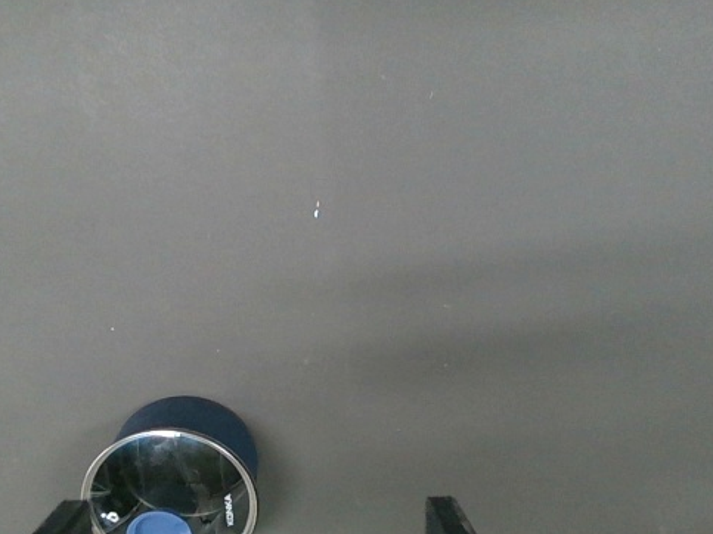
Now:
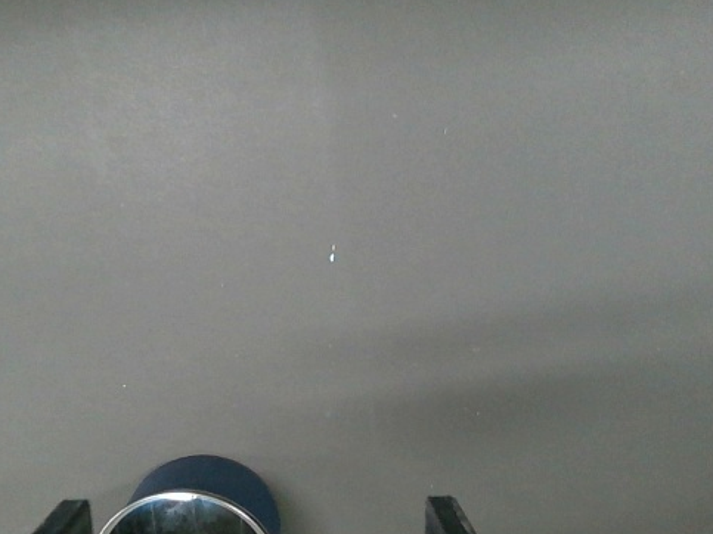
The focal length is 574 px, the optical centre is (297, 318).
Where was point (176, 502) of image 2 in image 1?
[162, 439]
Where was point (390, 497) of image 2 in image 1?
[360, 439]
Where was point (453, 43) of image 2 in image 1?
[444, 6]
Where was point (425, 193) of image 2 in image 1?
[408, 155]
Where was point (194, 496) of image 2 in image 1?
[178, 434]
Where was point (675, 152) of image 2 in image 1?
[645, 126]
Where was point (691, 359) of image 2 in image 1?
[642, 321]
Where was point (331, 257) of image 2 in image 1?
[315, 213]
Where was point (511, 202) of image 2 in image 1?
[489, 167]
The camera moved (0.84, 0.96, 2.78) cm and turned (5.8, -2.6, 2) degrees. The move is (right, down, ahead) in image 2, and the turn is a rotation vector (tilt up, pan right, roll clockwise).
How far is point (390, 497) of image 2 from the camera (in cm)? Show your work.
Same point in image 1: (360, 439)
Lens distortion: small
Corrected for the turn = (360, 439) rotated by (-5.8, 2.6, -2) degrees = (394, 499)
Shift in x = 394 - 390 = 4 px, too small to triangulate
Estimated depth ≈ 58.5 cm
